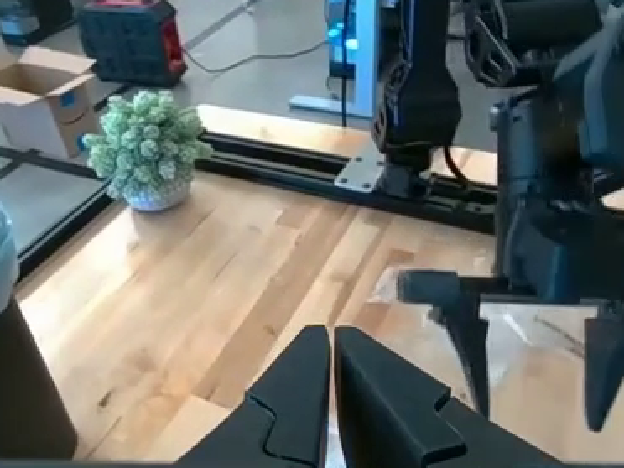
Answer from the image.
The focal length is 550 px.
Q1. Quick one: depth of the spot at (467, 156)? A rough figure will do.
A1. About 75 centimeters from the camera.

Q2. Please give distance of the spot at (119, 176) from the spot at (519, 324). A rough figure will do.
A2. Approximately 47 centimeters.

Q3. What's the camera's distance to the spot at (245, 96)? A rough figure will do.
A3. About 258 centimeters.

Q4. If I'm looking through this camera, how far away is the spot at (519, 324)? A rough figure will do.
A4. Roughly 54 centimeters from the viewpoint.

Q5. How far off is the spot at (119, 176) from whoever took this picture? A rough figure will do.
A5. It's roughly 64 centimeters from the lens.

